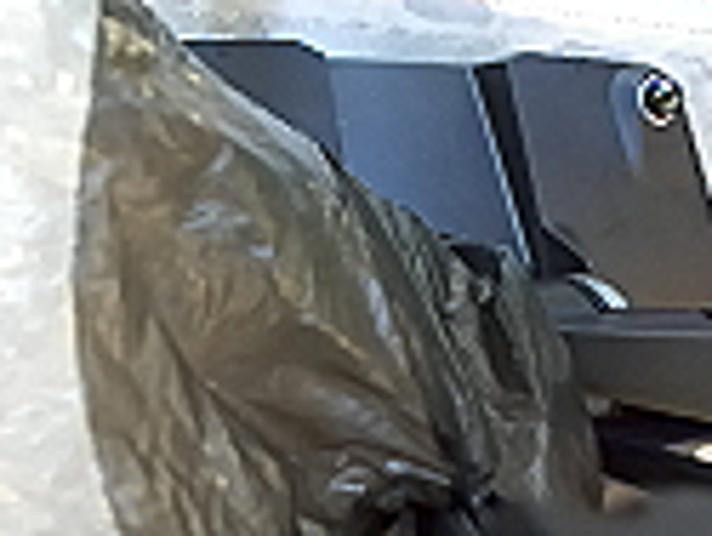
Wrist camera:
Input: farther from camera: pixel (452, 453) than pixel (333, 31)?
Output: No
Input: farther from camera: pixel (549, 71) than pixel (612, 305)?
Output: Yes
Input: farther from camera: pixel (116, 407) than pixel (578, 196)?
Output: No
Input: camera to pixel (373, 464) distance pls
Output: ~12.3 centimeters
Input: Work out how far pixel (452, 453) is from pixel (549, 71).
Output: ~51.6 centimeters
